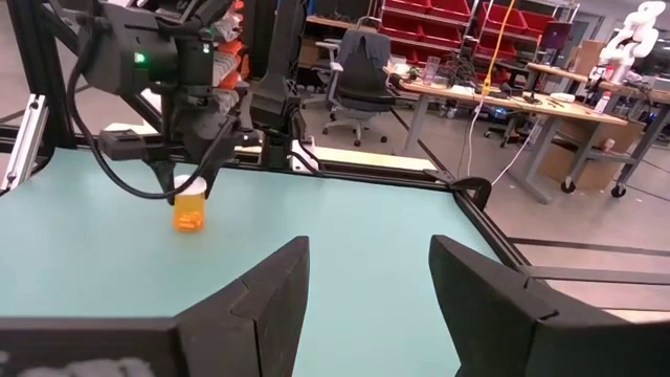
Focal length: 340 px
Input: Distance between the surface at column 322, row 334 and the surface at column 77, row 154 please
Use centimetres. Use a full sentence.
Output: The distance from the surface at column 322, row 334 to the surface at column 77, row 154 is 52.8 cm.
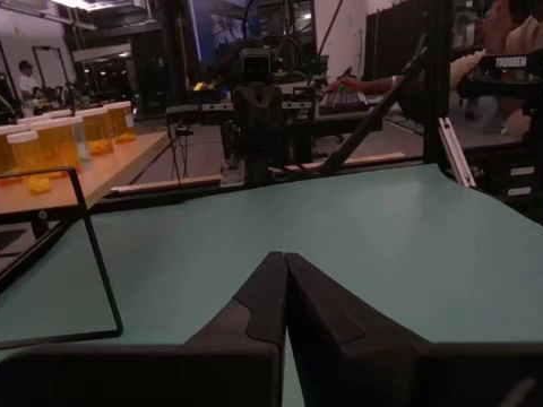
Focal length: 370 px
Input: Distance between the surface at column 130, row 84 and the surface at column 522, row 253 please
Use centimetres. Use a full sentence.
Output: The distance from the surface at column 130, row 84 to the surface at column 522, row 253 is 508.0 cm.
